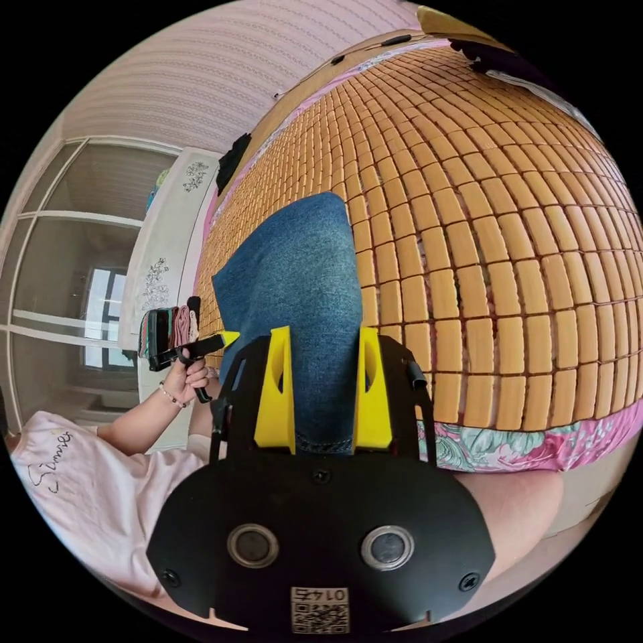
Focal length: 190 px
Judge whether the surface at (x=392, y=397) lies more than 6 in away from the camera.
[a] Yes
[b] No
b
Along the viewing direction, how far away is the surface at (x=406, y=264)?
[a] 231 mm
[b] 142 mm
b
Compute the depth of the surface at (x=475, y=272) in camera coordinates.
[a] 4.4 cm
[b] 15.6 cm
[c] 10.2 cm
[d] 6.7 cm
c
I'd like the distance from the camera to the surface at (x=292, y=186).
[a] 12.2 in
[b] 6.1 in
a
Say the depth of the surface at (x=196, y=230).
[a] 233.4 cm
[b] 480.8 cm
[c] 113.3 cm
c
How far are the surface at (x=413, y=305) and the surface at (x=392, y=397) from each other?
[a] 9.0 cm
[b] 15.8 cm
a
